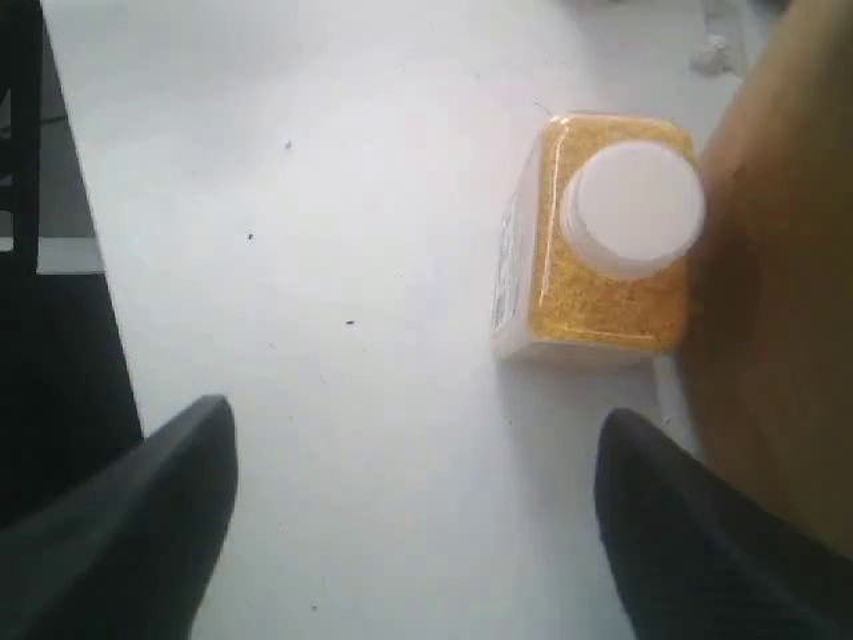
in-plane offset from the gripper axis to the bottle at 600,240: right: 57 millimeters, up: 14 millimeters
the bottle at 600,240 forward distance from tips along the approach axis: 98 millimeters
